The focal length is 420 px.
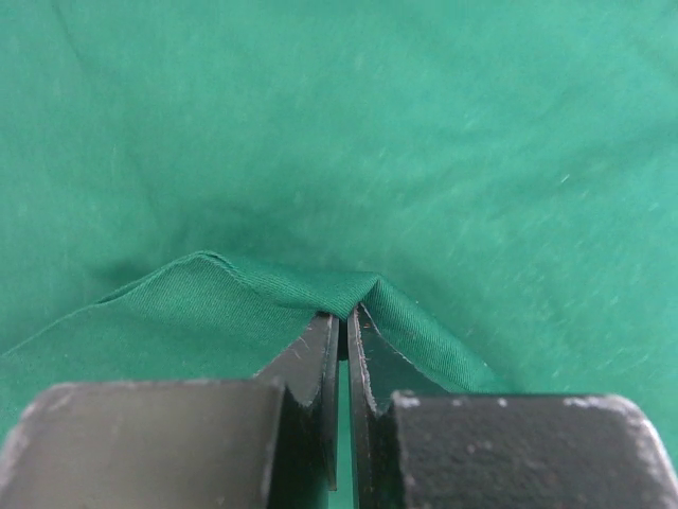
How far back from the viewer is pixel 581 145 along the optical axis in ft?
0.69

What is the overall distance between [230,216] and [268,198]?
20 mm

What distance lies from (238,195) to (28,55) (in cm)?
11.3

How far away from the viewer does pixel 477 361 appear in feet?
0.59

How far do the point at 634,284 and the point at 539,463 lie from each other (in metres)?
0.24

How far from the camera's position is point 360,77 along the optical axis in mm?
201

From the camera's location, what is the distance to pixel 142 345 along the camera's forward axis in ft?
0.56

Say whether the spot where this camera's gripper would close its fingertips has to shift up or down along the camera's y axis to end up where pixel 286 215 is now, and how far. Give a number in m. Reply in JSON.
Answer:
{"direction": "up", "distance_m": 0.040}

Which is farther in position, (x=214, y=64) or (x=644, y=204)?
(x=644, y=204)

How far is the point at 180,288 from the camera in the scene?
15.2 cm

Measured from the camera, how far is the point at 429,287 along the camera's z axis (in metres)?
0.21

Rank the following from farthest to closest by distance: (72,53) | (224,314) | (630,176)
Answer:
(630,176) > (72,53) > (224,314)

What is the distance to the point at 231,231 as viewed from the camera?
0.660 ft

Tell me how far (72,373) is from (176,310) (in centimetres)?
6.3

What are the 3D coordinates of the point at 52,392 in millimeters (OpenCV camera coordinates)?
(-24, 11, 34)

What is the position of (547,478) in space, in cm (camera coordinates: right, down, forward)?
(1.4, 1.5, 2.9)

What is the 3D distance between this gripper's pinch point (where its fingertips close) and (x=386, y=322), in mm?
19

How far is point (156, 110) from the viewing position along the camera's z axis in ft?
0.64

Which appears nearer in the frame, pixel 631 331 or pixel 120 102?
pixel 120 102

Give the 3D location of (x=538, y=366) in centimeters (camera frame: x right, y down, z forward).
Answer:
(10.1, 5.6, 21.9)

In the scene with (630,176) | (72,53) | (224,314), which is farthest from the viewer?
(630,176)

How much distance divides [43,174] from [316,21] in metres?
0.15

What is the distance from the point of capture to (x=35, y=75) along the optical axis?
18.8cm

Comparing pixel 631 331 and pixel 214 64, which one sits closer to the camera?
pixel 214 64

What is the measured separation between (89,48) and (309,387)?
200mm

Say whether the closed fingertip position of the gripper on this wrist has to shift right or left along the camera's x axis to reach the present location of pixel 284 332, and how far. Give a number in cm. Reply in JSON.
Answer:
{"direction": "left", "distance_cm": 2.2}

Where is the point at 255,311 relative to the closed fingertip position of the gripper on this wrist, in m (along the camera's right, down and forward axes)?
(-0.032, 0.000, 0.003)
